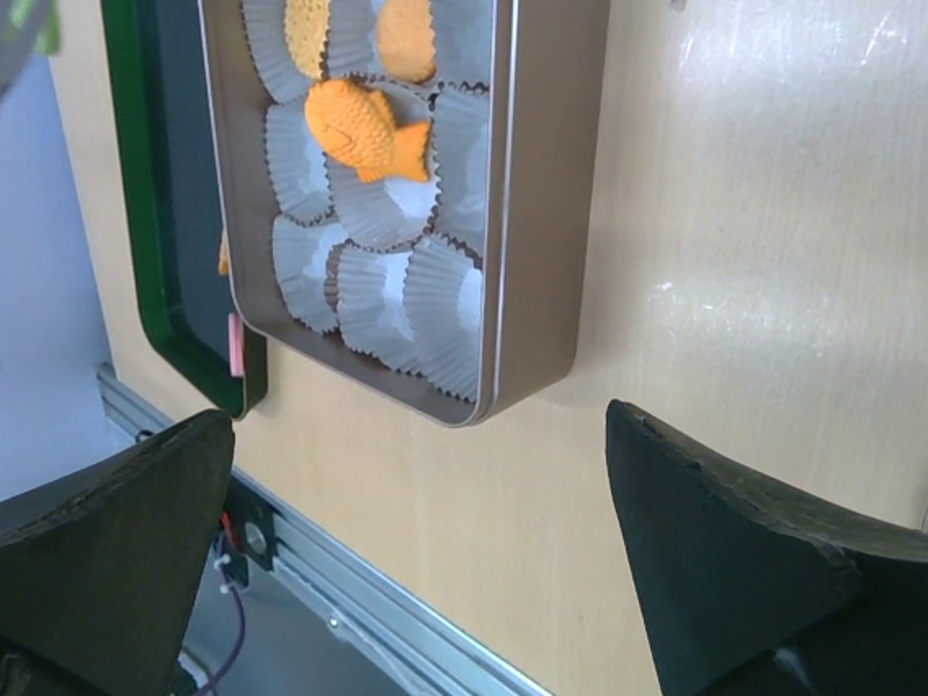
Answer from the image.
Would you say the round orange cookie near 406,20 is less than 30cm from the gripper's fingertips? (Y/N)
Y.
Is 30cm more than the distance from the fingertips to the orange fish near 350,120? (Y/N)
Y.
